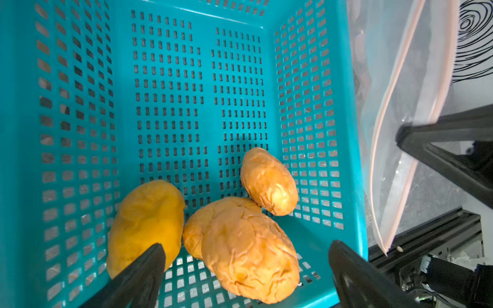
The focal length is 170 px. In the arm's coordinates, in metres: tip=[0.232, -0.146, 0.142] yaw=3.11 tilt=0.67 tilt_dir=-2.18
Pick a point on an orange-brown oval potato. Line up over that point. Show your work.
Orange-brown oval potato: pixel (197, 222)
Going straight down, the gripper lands at: (220, 225)
Offset right in the picture: about -0.013 m
Offset up in the picture: about -0.006 m
Picture right, in the arm's axes = (cos(yaw), sin(yaw)) = (cos(3.11), sin(3.11)) = (-1.000, 0.032)
Picture up, in the arm's axes = (-sin(yaw), cos(yaw)) = (-0.032, -1.000)
Move = offset right * picture right + offset up * picture up = -0.013 * (-1.000, 0.032) + (-0.006) * (-0.032, -1.000) = (0.013, 0.006) m
Goal = tip + move = (0.232, -0.146) + (0.013, 0.006) = (0.245, -0.140) m
Distance to move = sqrt(0.013^2 + 0.006^2) = 0.014 m
Lined up to begin with (within 0.02 m)? 0.014 < 0.02, so yes
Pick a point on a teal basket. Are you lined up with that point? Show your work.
Teal basket: pixel (144, 90)
Going straight down, the gripper lands at: (220, 225)
Offset right in the picture: about -0.069 m
Offset up in the picture: about 0.129 m
Picture right, in the arm's axes = (cos(yaw), sin(yaw)) = (cos(3.11), sin(3.11)) = (-1.000, 0.032)
Picture up, in the arm's axes = (-sin(yaw), cos(yaw)) = (-0.032, -1.000)
Move = offset right * picture right + offset up * picture up = -0.069 * (-1.000, 0.032) + 0.129 * (-0.032, -1.000) = (0.065, -0.131) m
Goal = tip + move = (0.232, -0.146) + (0.065, -0.131) = (0.297, -0.277) m
Distance to move = sqrt(0.065^2 + (-0.131)^2) = 0.146 m
Lined up (within 0.02 m)? 0.146 >= 0.02, so no
